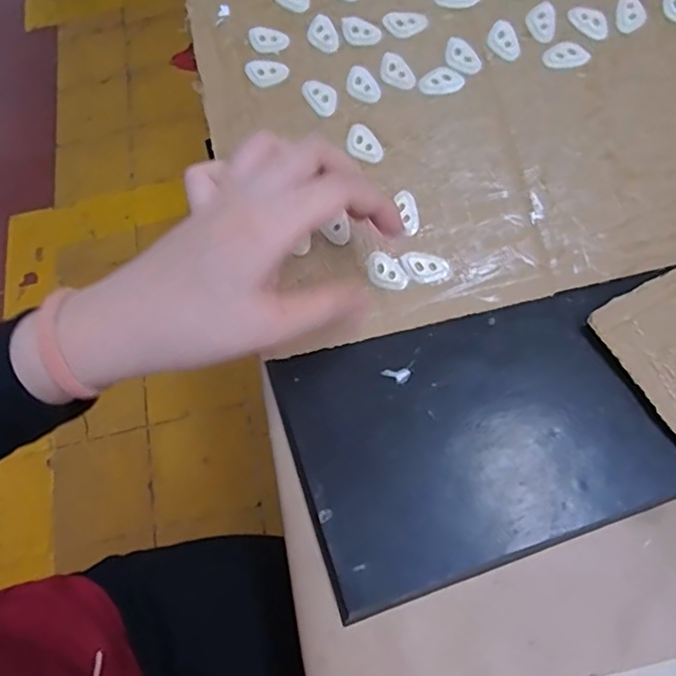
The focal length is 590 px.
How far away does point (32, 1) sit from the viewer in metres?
1.631

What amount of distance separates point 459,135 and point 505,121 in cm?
2.7

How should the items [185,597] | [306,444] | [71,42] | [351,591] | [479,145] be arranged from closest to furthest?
[351,591], [306,444], [479,145], [185,597], [71,42]

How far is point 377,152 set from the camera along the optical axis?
0.340 meters

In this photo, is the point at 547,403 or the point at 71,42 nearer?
the point at 547,403

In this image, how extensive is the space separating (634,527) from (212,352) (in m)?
0.219

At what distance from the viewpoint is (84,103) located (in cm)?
145.6

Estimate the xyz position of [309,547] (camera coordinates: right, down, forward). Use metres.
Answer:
(-0.015, 0.107, 0.302)

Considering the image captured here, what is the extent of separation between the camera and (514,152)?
335 mm

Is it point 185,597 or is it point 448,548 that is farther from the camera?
point 185,597

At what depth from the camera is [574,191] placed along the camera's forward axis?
0.327 meters

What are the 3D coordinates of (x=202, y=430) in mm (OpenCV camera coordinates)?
(-261, 179, 1134)

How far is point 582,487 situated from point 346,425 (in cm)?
11.6

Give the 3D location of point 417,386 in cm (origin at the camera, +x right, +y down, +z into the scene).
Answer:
(4.1, 2.5, 30.6)

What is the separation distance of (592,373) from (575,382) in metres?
0.010

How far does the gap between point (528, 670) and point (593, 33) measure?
343 mm

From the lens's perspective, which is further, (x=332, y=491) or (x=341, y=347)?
(x=341, y=347)

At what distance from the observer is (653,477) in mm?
273

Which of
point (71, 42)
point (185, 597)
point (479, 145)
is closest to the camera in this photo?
point (479, 145)

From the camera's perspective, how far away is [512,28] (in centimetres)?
34.7

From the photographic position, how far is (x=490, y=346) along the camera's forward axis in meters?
0.311

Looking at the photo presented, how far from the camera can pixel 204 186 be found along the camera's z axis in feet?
0.917

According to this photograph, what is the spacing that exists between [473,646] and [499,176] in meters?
0.244
